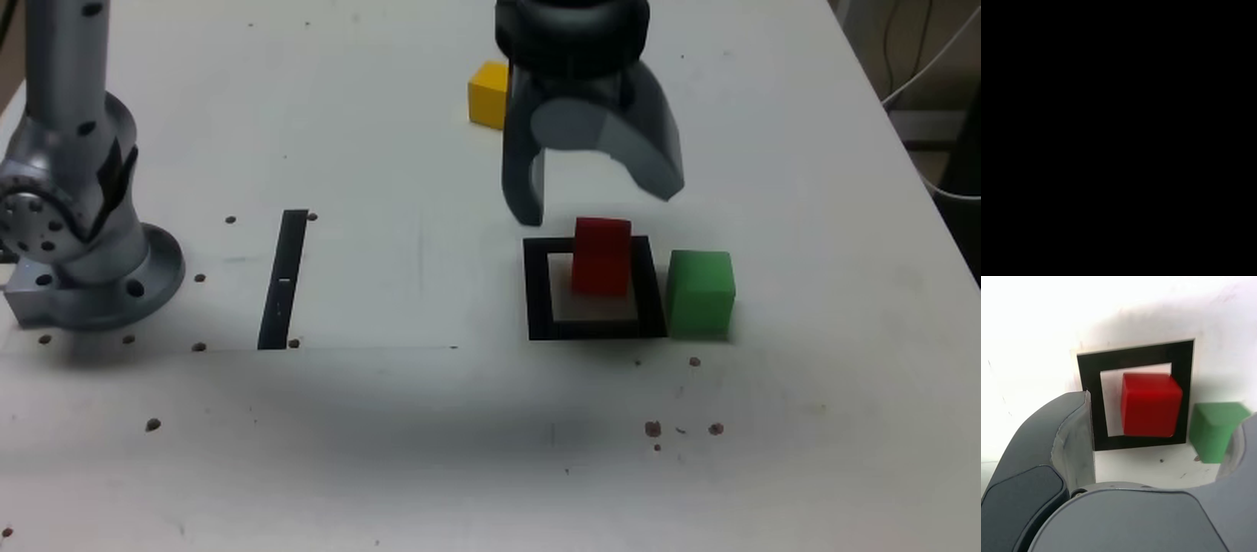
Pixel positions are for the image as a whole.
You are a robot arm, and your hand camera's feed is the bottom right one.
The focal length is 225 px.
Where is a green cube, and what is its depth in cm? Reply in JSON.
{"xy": [1215, 428], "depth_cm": 17.7}
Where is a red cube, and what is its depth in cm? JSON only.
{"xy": [1149, 404], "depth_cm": 16.9}
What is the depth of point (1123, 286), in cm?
16.5
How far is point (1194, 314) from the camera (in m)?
0.172
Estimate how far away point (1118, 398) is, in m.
0.211
